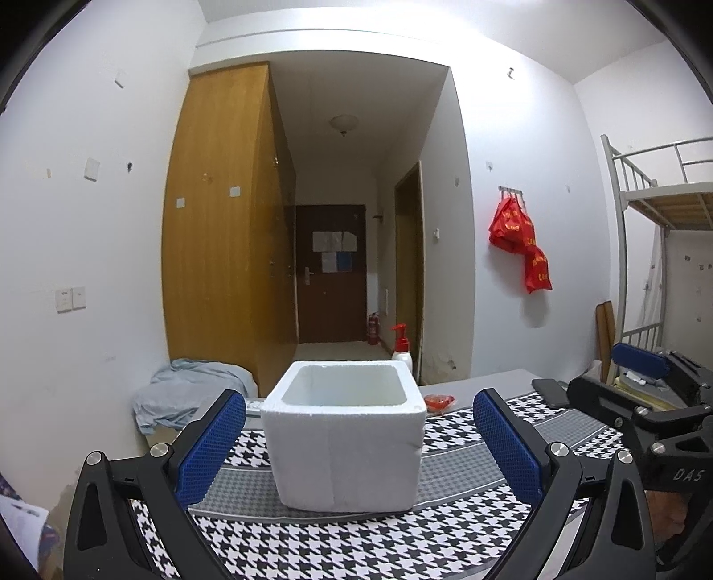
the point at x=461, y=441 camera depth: 0.44 meters
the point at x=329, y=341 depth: 4.15 meters
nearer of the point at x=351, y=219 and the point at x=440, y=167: The point at x=440, y=167
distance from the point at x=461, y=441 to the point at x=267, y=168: 2.00 meters
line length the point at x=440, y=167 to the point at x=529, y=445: 2.13 meters
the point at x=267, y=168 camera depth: 1.72 meters
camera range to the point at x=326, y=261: 4.00 meters
